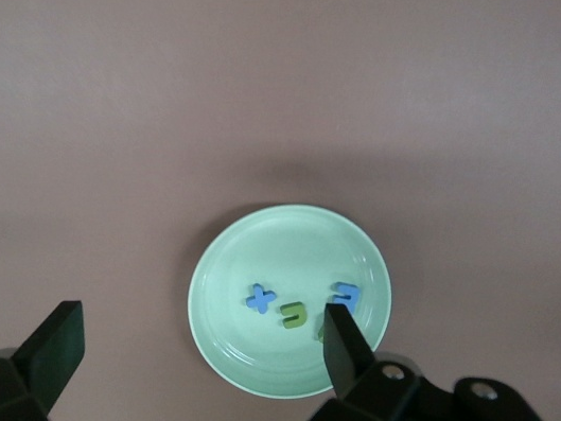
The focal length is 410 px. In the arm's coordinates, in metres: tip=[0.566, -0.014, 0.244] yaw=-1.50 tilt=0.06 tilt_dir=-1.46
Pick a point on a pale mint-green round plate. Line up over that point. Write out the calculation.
Pale mint-green round plate: pixel (293, 250)
Going straight down, the gripper lands at: (203, 212)
Error right in the image ≈ 0.089 m
Error up in the image ≈ -0.041 m
Image right, in the arm's axes = (cos(yaw), sin(yaw)) = (cos(-1.50), sin(-1.50)) = (0.071, -0.997)
Image up, in the arm's axes = (-sin(yaw), cos(yaw)) = (0.997, 0.071)
Move = error right * image right + error up * image up = 0.089 * (0.071, -0.997) + (-0.041) * (0.997, 0.071) = (-0.035, -0.092) m
Target = tip + move = (0.566, -0.014) + (-0.035, -0.092) = (0.531, -0.106) m
Length of the move = sqrt((-0.035)^2 + (-0.092)^2) = 0.098 m
Already lined up (within 0.02 m)? 0.098 >= 0.02, so no
